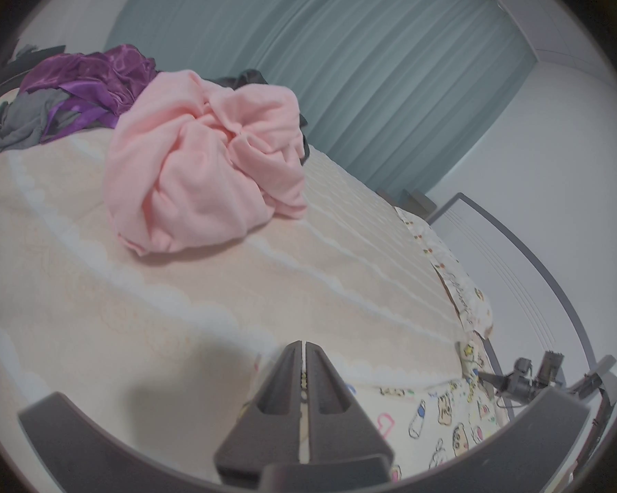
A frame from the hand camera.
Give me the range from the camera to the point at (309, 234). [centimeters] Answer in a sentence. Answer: The camera is separated from the point at (309, 234) by 20.8 centimetres.
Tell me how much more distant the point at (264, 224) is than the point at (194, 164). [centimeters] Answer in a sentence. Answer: Relative to the point at (194, 164), the point at (264, 224) is further back by 8.8 centimetres.
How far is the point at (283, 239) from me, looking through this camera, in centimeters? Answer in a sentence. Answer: The depth of the point at (283, 239) is 16.9 centimetres.
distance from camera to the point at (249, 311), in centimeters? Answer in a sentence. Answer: From the viewpoint of this photo, the point at (249, 311) is 9.9 centimetres away.
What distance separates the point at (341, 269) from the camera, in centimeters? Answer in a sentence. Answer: The camera's distance to the point at (341, 269) comes out to 19.9 centimetres.
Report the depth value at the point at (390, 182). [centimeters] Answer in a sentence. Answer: The depth of the point at (390, 182) is 135.5 centimetres.
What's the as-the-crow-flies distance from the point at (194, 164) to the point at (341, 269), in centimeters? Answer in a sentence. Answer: The point at (194, 164) and the point at (341, 269) sit about 16.9 centimetres from each other.
